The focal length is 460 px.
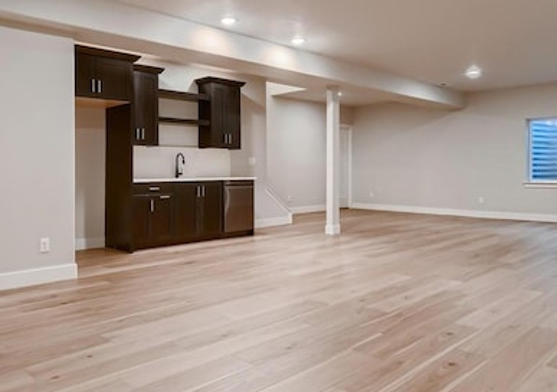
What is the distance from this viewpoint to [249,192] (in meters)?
6.95

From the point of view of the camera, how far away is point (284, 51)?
587 cm

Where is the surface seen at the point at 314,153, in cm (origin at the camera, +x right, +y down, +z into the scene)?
(81, -101, 1093)

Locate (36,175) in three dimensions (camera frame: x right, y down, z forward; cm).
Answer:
(-214, -19, 383)

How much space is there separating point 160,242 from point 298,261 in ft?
6.29

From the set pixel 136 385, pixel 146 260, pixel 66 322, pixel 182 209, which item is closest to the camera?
pixel 136 385

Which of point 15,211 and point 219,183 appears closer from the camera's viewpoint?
point 15,211

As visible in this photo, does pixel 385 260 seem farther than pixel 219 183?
No

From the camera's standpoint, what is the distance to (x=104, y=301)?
337 cm

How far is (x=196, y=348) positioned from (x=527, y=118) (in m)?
8.86

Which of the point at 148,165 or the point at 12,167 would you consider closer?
the point at 12,167

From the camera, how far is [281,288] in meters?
3.89

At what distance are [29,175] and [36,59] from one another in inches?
40.2

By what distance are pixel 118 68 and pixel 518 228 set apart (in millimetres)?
6894

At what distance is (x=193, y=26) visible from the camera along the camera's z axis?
15.6 ft

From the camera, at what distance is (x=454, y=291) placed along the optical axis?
3.91 meters

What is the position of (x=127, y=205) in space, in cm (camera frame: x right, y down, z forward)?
(-188, 11, 547)

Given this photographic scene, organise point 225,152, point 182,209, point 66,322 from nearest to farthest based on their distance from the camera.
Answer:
point 66,322
point 182,209
point 225,152

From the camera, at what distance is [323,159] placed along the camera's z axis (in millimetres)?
11216

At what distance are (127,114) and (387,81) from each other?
4472mm

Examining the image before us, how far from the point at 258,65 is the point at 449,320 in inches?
147

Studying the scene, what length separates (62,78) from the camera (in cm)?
398

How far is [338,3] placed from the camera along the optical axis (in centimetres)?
447
